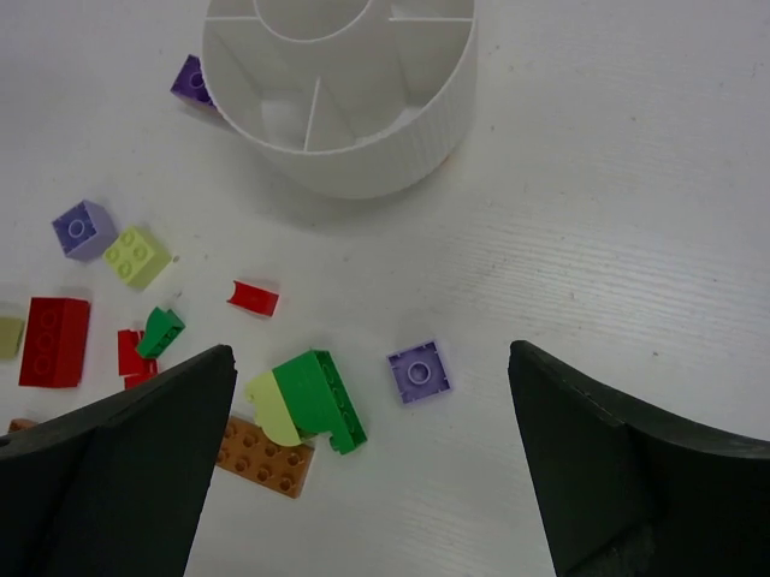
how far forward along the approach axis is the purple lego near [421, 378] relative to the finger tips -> about 6.0 cm
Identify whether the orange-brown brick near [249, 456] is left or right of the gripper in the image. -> left
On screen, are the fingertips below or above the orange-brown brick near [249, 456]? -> above
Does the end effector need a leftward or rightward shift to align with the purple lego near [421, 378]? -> right
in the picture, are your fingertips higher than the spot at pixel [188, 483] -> yes
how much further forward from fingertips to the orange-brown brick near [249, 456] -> about 3.4 cm
